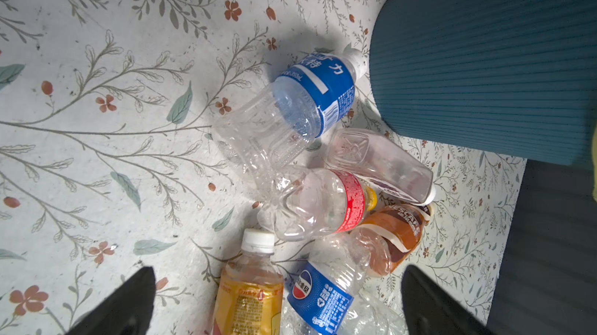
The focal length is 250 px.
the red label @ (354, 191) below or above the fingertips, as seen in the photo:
Above.
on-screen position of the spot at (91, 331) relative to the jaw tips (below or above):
Below.
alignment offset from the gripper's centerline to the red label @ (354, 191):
Right: 3.1 inches, down: 2.6 inches.
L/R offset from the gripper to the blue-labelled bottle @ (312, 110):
Right: 1.2 inches.
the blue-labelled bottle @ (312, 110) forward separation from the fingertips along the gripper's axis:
5.0 inches.
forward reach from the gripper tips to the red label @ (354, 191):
5.3 inches.
